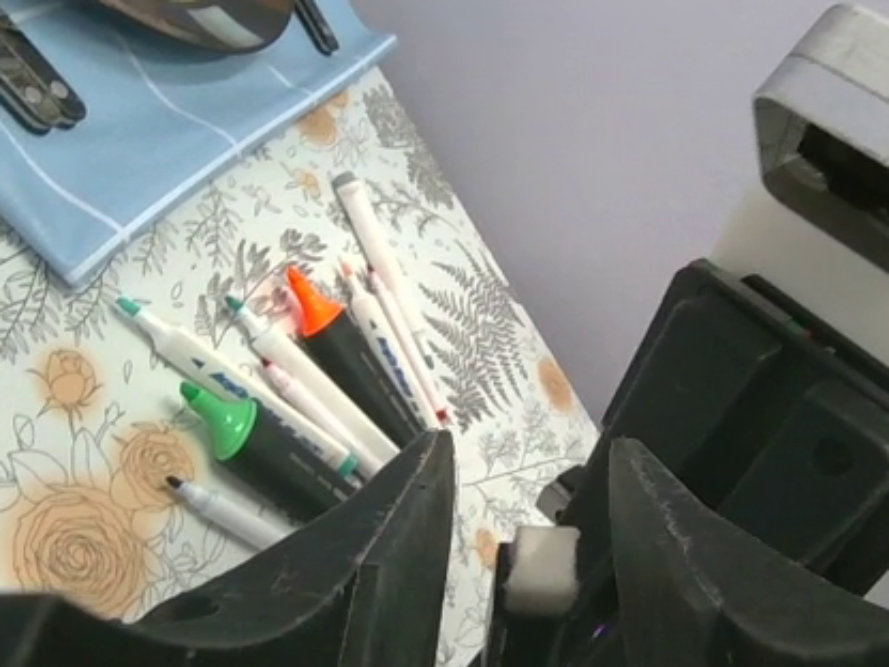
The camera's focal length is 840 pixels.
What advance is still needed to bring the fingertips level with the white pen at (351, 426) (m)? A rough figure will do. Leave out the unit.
0.12

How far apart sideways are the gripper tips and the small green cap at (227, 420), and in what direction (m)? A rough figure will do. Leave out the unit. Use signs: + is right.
-0.11

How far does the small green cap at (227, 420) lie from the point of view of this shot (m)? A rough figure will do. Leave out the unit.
0.29

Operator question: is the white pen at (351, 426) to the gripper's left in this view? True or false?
true

